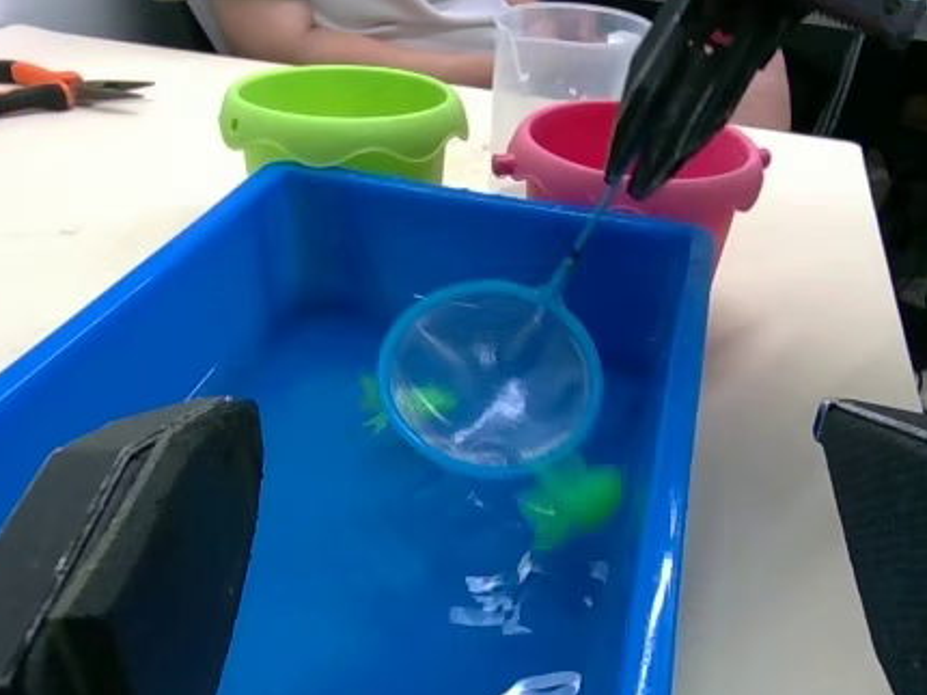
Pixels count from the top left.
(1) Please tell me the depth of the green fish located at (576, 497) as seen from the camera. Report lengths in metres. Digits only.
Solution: 0.28
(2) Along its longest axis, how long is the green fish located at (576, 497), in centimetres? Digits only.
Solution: 4
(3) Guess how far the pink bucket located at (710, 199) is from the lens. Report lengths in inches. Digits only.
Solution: 11
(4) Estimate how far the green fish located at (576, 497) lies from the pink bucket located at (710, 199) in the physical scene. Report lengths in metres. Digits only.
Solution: 0.11
